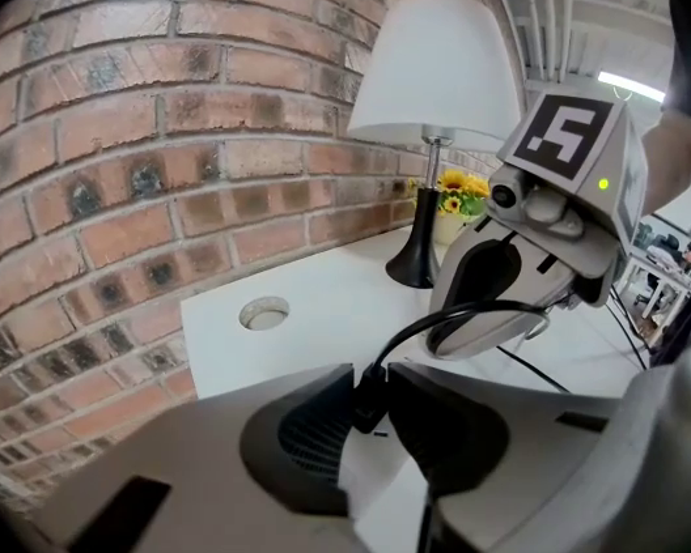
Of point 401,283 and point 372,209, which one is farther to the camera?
point 372,209

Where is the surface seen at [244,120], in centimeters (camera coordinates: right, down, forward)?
(-12.7, -18.6, 18.8)

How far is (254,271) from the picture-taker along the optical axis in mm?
289

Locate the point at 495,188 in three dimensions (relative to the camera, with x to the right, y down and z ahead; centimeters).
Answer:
(9.7, -5.7, 10.1)

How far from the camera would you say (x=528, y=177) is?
0.086 meters

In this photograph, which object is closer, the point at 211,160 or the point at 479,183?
the point at 211,160

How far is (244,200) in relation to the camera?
9.31 inches

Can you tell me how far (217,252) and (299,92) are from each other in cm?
24.6

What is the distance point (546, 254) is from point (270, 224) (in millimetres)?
306

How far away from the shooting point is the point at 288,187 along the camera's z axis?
270 mm

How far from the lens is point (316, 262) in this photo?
1.069 ft

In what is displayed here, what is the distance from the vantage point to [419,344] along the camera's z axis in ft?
0.593

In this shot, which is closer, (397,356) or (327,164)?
(397,356)

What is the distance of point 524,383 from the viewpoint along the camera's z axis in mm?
127

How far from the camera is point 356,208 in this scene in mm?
378

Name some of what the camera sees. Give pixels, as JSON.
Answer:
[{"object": "cord", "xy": [453, 313]}, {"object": "black plug", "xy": [368, 402]}]

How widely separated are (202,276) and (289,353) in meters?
0.169

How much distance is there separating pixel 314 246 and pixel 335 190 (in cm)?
10.6
